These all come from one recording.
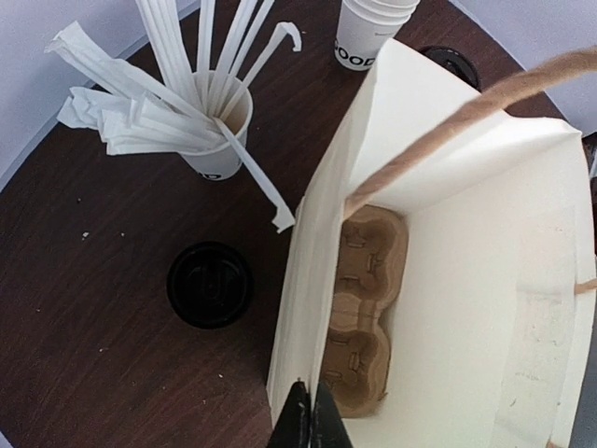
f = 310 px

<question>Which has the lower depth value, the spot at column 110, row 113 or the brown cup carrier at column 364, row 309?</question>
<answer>spot at column 110, row 113</answer>
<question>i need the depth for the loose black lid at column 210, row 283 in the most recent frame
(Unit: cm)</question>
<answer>31.9</answer>
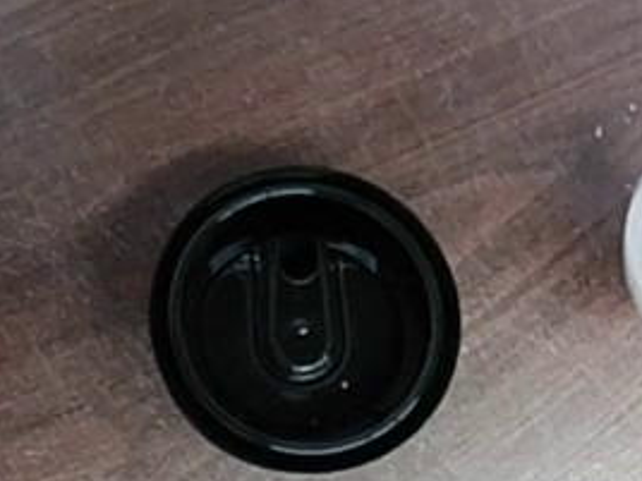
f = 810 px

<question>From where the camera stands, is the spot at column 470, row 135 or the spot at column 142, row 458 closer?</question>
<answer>spot at column 142, row 458</answer>
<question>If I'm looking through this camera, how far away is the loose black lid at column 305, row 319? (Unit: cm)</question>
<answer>24.2</answer>
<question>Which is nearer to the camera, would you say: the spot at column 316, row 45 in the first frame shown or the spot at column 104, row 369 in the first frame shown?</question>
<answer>spot at column 104, row 369 in the first frame shown</answer>
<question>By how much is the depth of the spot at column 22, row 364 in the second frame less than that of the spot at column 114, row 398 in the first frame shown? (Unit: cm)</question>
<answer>5.7</answer>
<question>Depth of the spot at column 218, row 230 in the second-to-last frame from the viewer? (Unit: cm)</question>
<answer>34.7</answer>
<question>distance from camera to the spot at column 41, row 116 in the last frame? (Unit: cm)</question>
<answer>25.9</answer>
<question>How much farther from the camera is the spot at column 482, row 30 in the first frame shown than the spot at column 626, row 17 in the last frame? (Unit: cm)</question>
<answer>14.7</answer>
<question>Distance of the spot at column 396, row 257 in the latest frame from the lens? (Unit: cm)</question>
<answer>24.3</answer>
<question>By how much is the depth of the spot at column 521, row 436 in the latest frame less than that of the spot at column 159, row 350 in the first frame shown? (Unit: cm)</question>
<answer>4.6</answer>
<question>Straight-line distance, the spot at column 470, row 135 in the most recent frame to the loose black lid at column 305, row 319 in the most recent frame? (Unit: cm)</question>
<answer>9.8</answer>
